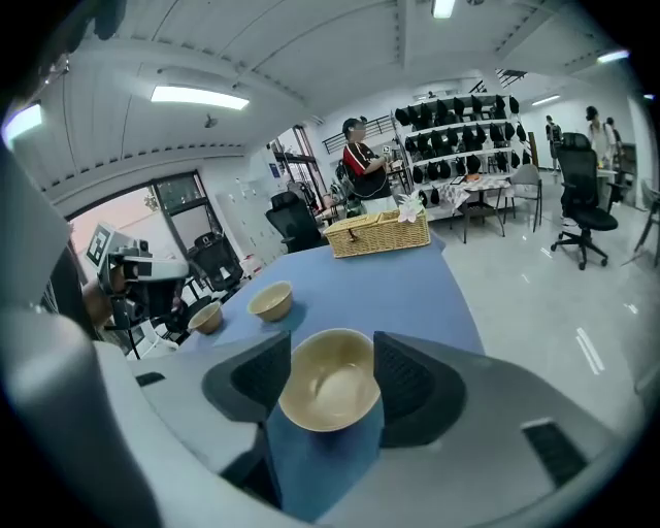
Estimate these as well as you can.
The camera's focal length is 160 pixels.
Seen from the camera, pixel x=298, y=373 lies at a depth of 0.6 ft.
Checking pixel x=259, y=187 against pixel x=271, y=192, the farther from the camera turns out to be pixel x=271, y=192.
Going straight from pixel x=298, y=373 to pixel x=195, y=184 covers 13.7 ft.
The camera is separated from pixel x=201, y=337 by 1.2 ft.
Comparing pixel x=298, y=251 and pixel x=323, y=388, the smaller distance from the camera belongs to pixel x=323, y=388.
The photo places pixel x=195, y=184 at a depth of 8.3 ft.
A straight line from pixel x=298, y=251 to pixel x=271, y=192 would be 10.7 ft long.
